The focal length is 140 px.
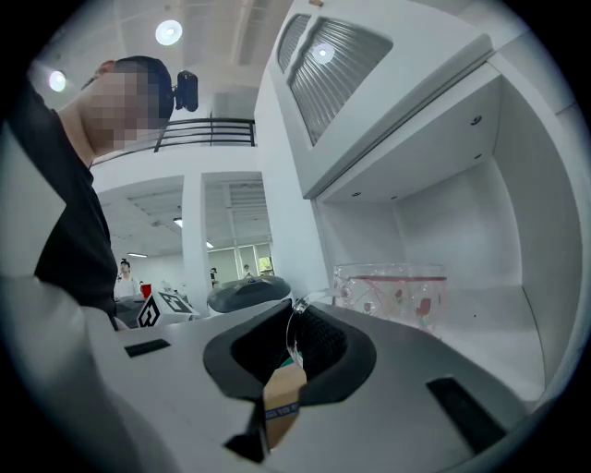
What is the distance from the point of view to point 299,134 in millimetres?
225

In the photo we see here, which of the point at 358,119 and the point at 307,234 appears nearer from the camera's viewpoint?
the point at 358,119

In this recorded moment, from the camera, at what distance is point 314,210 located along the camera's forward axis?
242mm

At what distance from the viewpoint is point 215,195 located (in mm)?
2083

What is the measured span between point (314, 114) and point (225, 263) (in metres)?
4.641

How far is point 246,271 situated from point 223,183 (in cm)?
324.2

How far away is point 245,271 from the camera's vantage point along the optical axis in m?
4.296

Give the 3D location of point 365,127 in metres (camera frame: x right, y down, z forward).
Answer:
(0.068, -0.106, 0.110)

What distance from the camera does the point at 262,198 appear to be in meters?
2.694

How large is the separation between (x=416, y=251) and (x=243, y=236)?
4.554 metres

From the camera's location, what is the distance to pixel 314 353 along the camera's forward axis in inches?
3.11

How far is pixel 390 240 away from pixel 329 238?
167 mm

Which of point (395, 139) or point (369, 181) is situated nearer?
point (395, 139)

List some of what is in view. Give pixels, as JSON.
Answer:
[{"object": "cup", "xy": [393, 290]}]

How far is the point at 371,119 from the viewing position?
10.2 centimetres

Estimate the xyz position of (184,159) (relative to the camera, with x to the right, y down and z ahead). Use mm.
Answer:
(-1411, -936, 1358)

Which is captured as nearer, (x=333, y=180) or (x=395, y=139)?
(x=395, y=139)

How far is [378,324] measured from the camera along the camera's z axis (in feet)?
0.214
